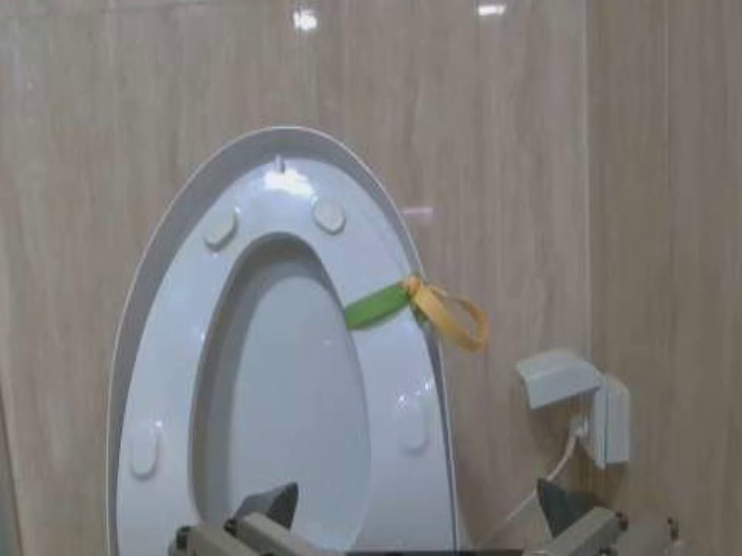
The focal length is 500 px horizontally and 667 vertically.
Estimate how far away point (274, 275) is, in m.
0.620
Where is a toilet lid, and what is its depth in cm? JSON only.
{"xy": [246, 391], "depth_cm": 62.1}
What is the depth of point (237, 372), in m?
0.618
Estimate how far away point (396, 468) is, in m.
0.541
